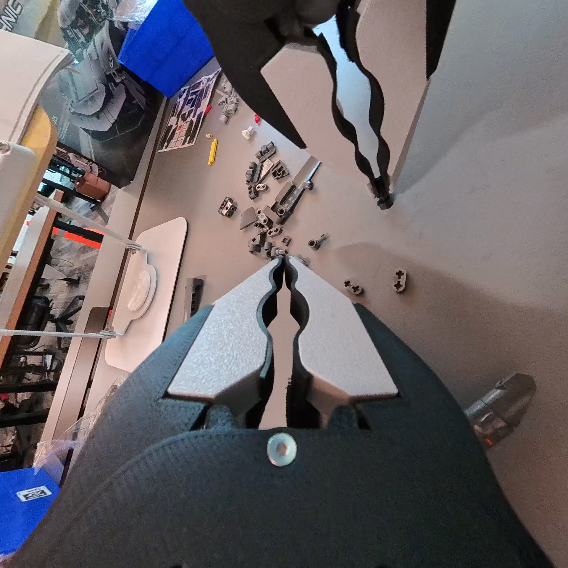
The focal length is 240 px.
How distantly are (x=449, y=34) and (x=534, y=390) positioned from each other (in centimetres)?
25.0

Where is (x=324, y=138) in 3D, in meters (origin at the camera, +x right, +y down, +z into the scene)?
(0.021, -0.076, 0.124)

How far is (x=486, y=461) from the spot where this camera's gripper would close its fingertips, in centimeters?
12.2

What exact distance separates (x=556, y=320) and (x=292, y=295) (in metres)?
0.125

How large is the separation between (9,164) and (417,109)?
1.103ft

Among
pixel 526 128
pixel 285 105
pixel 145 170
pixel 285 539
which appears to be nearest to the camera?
pixel 285 539

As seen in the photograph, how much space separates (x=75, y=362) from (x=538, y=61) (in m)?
0.707

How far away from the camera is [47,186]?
10.341 ft

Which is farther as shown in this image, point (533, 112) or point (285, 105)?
point (533, 112)

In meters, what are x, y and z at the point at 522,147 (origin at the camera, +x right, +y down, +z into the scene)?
(0.138, -0.079, 0.138)

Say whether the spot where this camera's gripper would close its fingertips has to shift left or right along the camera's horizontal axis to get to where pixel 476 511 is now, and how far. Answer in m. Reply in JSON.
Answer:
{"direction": "right", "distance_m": 0.033}

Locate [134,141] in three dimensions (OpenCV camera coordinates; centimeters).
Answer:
(-34.2, -32.5, 54.3)

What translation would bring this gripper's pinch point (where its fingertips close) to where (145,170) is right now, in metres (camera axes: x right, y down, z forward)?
(-0.302, -0.232, 0.368)

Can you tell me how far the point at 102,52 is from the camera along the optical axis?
18.81 inches

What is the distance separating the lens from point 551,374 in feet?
0.358

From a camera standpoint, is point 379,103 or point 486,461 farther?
point 379,103

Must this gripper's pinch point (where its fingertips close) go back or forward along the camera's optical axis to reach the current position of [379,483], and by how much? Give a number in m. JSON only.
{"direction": "back", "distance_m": 0.107}

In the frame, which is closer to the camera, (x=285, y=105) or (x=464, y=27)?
(x=285, y=105)

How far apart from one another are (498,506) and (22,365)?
466.1 centimetres

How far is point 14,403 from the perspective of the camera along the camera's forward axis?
3.172 meters

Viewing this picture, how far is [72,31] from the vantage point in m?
0.442

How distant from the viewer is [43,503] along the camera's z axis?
31.7 centimetres

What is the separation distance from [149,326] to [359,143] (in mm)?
330

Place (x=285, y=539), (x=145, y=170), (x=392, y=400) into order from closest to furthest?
1. (x=285, y=539)
2. (x=392, y=400)
3. (x=145, y=170)

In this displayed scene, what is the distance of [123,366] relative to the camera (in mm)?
340

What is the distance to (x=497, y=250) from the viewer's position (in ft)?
0.434

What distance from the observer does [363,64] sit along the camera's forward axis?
9.9 cm
